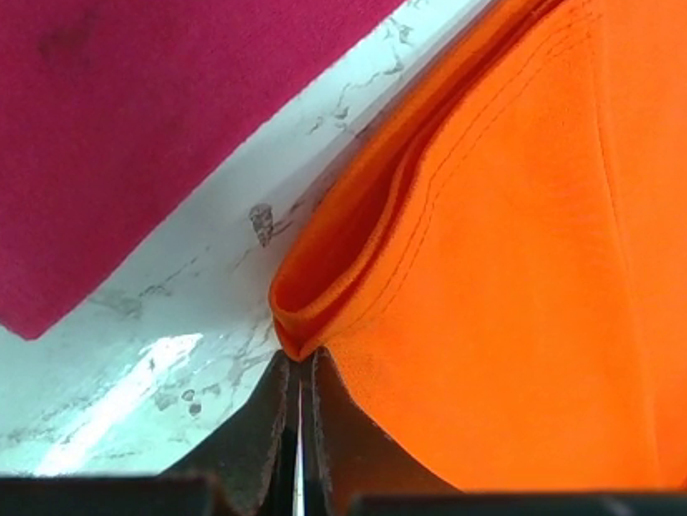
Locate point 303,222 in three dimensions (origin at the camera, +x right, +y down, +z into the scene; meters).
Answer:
(-0.010, -0.008, 0.155)

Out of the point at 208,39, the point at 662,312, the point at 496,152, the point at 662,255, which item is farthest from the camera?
the point at 662,312

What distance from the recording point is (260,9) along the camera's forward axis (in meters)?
0.10

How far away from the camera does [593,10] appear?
0.18 metres

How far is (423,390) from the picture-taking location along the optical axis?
19.4 centimetres

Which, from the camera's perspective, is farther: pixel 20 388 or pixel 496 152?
pixel 496 152

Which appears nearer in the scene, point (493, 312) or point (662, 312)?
point (493, 312)

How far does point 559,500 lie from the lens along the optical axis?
0.110ft

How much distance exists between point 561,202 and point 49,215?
0.15m

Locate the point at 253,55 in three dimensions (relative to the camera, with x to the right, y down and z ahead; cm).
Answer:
(-1.5, -3.3, 10.8)

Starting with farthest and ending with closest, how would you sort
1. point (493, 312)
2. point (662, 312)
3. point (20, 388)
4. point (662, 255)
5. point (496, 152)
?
1. point (662, 312)
2. point (662, 255)
3. point (493, 312)
4. point (496, 152)
5. point (20, 388)

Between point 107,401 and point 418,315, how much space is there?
8.4 centimetres

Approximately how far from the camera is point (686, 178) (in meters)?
0.24

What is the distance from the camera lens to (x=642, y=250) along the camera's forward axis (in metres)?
0.25

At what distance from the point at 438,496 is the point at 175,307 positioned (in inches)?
4.60

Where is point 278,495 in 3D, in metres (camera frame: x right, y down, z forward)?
(-0.007, 0.026, 0.070)

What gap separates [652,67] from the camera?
205 mm

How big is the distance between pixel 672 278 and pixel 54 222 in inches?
9.89

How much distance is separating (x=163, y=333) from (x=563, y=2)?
4.98 inches

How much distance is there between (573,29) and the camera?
0.570 ft

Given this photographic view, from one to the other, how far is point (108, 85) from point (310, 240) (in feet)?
0.21

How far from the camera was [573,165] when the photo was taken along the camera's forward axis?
0.20 meters
